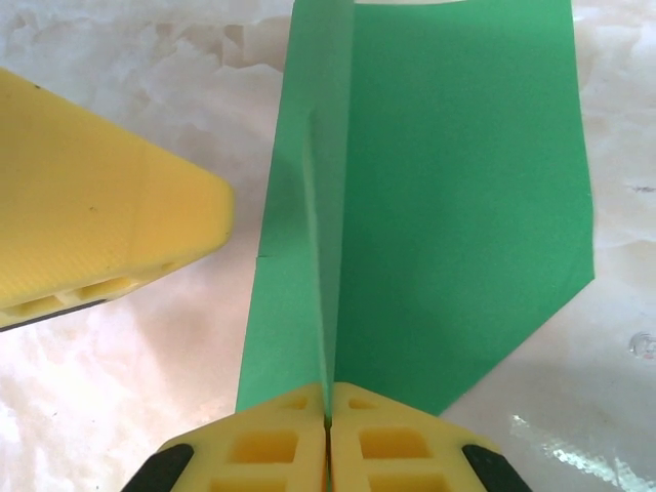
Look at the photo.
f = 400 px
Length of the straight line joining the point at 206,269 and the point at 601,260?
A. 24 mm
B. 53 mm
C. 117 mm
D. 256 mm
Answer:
C. 117 mm
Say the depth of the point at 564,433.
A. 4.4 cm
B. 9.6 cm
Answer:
B. 9.6 cm
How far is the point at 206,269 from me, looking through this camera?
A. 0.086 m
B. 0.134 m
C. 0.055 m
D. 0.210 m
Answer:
B. 0.134 m
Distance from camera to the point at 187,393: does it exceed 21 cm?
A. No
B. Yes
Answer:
A. No
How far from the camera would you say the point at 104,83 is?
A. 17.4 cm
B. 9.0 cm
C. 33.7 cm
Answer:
A. 17.4 cm
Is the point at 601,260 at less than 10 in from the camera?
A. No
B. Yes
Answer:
B. Yes
